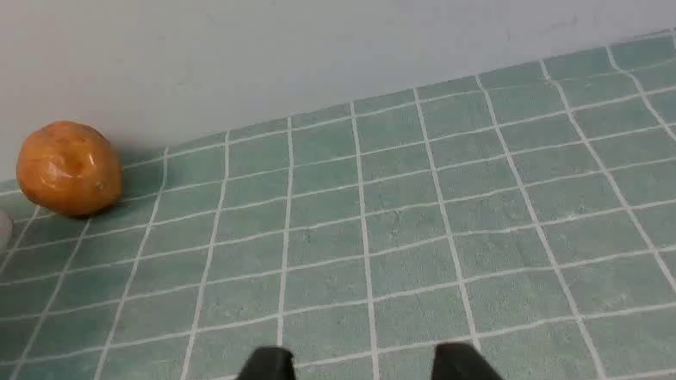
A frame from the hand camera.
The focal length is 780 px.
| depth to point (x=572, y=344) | 34.3 centimeters |
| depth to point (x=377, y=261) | 41.8 centimeters |
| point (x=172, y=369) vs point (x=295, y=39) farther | point (x=295, y=39) |
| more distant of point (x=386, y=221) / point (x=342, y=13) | point (x=342, y=13) |
